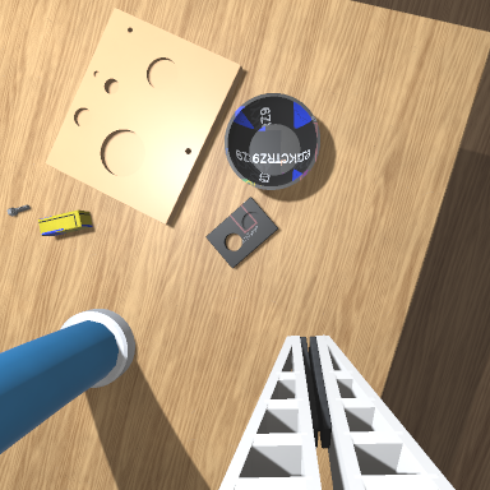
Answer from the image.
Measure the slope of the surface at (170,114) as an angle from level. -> about 0°
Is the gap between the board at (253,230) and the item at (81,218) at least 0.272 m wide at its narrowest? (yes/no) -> no
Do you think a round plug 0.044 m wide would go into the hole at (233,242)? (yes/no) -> no
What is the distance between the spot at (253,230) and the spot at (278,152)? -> about 0.093 m
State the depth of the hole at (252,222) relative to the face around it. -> about 0.003 m
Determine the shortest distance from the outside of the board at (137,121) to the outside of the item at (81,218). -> about 0.029 m
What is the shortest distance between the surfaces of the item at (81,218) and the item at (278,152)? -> about 0.187 m
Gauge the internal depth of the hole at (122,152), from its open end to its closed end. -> about 0.007 m
